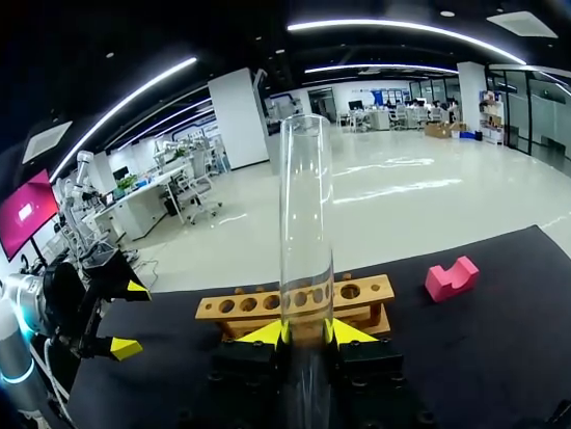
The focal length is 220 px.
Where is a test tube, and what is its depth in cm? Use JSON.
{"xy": [307, 267], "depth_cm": 8.9}
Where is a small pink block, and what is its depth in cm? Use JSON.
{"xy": [443, 283], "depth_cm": 26.7}
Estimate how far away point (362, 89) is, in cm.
541.0
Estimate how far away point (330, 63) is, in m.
4.417
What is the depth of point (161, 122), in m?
4.413
